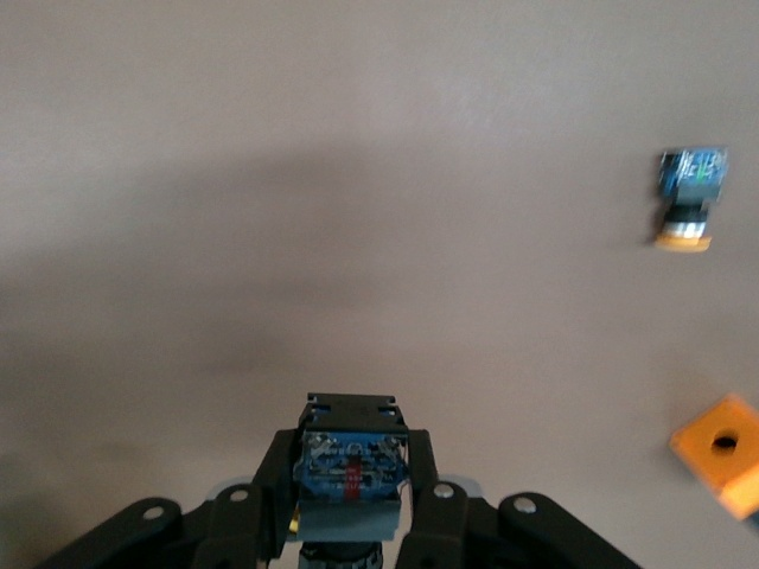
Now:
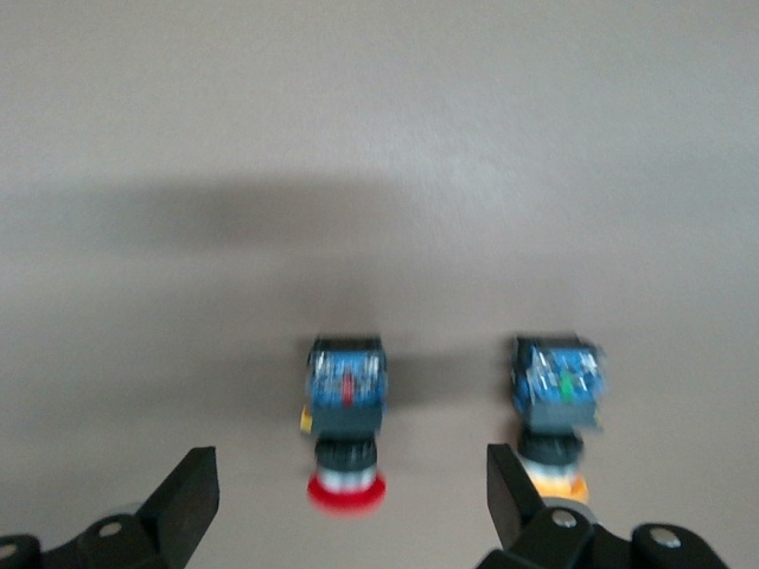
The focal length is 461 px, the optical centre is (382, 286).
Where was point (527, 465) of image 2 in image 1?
[671, 229]
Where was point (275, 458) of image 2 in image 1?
[511, 240]
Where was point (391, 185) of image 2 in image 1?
[589, 61]
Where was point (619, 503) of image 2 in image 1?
[726, 265]
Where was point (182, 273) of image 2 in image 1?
[463, 126]
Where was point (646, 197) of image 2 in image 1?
out of view
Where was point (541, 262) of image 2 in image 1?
[680, 104]
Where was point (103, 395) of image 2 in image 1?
[414, 205]
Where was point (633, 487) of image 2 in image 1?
[736, 254]
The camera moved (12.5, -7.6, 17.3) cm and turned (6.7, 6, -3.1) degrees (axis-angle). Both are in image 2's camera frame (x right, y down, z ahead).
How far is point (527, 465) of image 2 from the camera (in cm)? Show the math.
Match in image 1: (671, 229)
Lens distortion: small
With the camera's turn undone = (671, 229) rotated by (-6.7, -6, 3.1) degrees = (607, 298)
Shift in y = 298 − 465 = -167 px
Pixels from centre = 298 − 286 = 12 px
Depth = (focal length × move down − pixels from centre × move ahead) / shift = (461 × (-7.6) − 12 × 17.3) / (-167) = (-3503.6 − 207.6) / (-167) = -3711.2 / (-167) = 22.2 cm
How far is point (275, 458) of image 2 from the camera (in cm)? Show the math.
Match in image 1: (511, 240)
Lens distortion: small
With the camera's turn undone = (511, 240) rotated by (-6.7, -6, 3.1) degrees = (461, 300)
Shift in x = 461 − 275 = 186 px
Pixels from centre = 461 − 382 = 79 px
Depth = (focal length × move right − pixels from centre × move ahead) / shift = (461 × 12.5 − 79 × 17.3) / 186 = (5762.5 − 1366.7) / 186 = 4395.8 / 186 = 23.6 cm
